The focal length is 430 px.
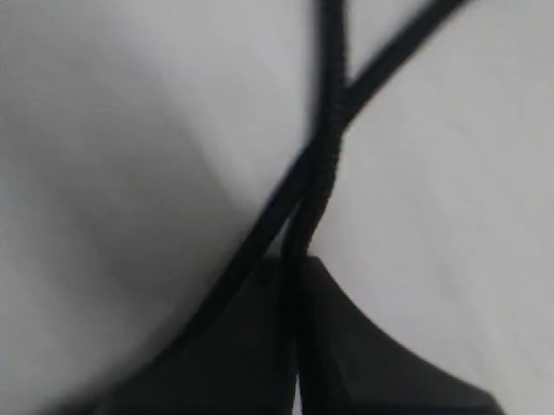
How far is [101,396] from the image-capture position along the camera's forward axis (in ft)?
0.393

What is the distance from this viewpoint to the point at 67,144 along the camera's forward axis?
104 mm

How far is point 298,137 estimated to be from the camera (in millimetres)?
117

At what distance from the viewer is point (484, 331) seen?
0.479ft

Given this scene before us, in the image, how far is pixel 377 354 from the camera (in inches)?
2.73

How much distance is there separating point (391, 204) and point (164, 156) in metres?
0.067

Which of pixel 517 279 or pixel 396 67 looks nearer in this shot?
pixel 396 67

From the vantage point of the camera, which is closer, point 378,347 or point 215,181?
point 378,347

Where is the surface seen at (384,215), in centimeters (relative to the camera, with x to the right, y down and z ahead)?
(3.3, 0.8, 12.9)

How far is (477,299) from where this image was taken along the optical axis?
14.3cm

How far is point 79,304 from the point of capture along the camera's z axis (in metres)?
0.114

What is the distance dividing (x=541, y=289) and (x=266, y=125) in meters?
0.112

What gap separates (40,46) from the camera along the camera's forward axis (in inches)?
3.86

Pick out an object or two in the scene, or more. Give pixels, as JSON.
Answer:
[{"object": "strand", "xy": [327, 164]}]

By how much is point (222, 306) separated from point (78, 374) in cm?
4.3

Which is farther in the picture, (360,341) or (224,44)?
(224,44)

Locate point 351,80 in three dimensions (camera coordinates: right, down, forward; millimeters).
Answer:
(21, -30, 118)

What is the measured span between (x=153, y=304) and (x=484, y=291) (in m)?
0.106
